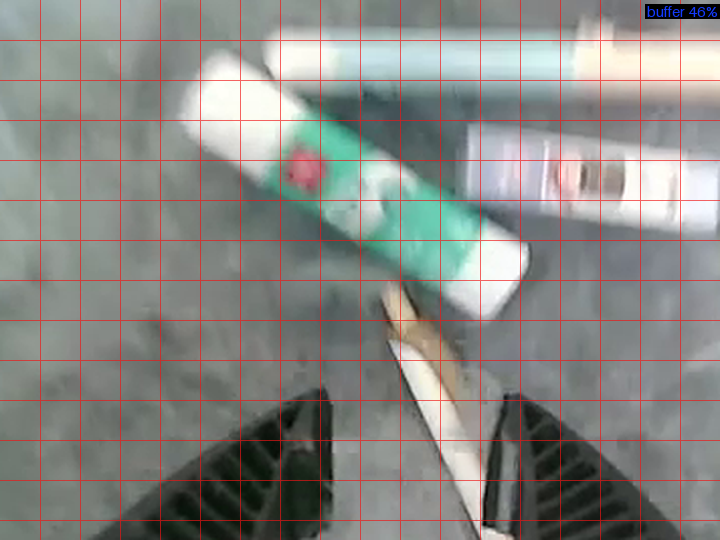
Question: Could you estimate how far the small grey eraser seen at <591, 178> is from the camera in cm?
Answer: about 20.4 cm

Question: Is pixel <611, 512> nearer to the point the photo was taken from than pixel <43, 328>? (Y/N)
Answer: Y

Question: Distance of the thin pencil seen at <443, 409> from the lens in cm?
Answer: about 20.8 cm

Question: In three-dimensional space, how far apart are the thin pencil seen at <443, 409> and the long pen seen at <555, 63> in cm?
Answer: about 8.5 cm

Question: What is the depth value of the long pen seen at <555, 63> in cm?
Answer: about 21.3 cm

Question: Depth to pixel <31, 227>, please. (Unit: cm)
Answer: about 21.2 cm

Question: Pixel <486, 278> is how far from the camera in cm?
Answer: about 19.8 cm

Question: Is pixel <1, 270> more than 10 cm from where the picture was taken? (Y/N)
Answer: Y

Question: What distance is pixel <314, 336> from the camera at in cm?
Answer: about 21.1 cm

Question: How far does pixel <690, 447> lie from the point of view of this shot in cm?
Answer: about 21.1 cm

